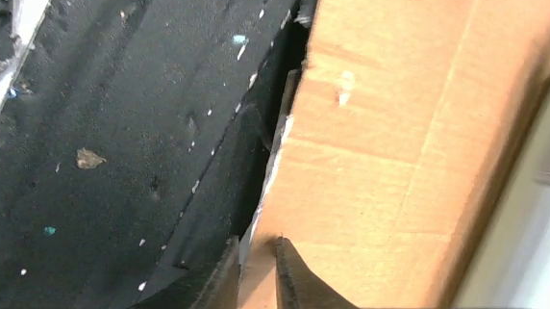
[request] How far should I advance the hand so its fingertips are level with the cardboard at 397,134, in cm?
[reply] 4.3 cm.
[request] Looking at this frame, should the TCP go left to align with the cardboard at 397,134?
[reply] No.
